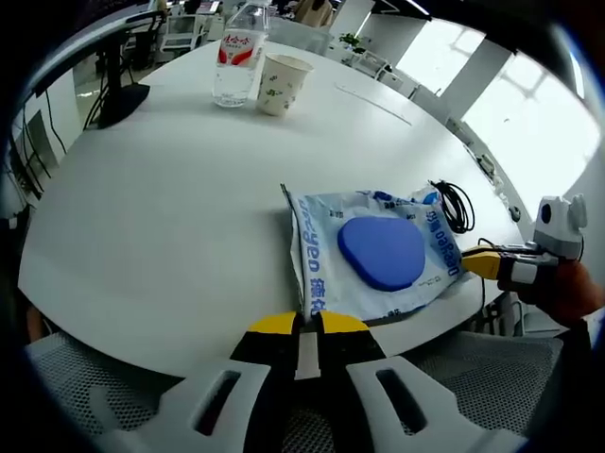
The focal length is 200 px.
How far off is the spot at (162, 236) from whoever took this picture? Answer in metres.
0.116 metres.
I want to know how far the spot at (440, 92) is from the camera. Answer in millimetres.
2144 millimetres.
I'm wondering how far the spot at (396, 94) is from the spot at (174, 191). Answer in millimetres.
1126 millimetres.
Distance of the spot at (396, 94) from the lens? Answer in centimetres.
82.9 centimetres.
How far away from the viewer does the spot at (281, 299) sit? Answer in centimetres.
12.9 centimetres.
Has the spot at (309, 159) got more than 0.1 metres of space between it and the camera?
Yep.
